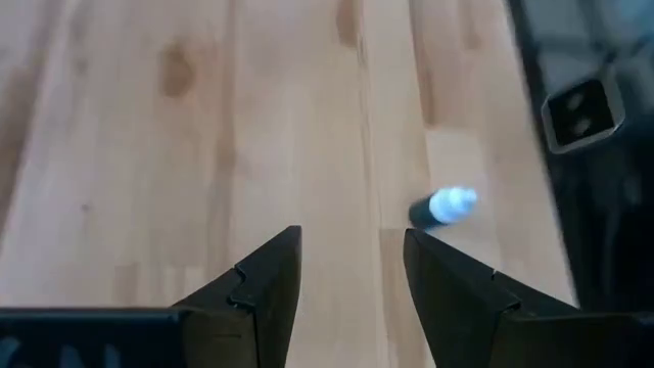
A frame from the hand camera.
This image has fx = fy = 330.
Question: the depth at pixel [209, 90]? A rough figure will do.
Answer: It's about 8in away.

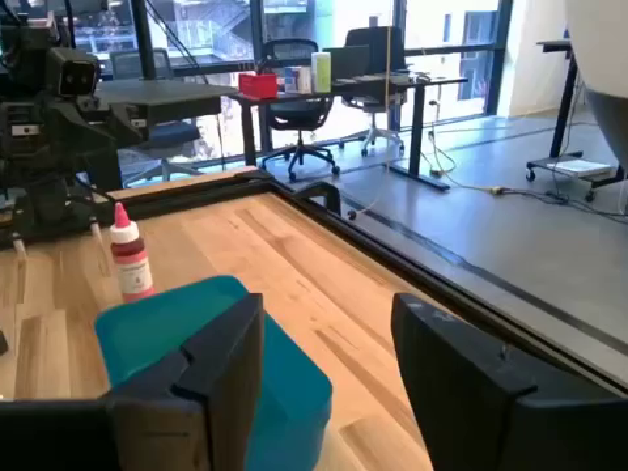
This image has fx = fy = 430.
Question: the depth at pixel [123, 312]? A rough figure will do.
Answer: It's about 14in away.

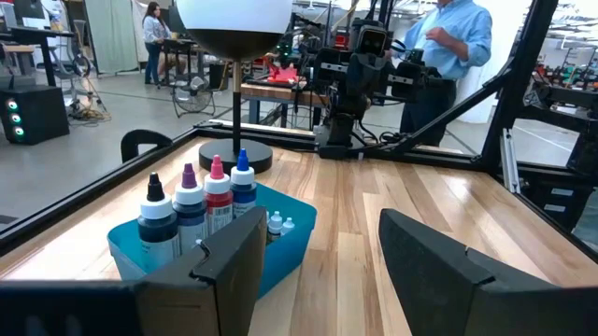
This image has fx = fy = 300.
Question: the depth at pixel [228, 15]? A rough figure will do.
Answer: It's about 18in away.

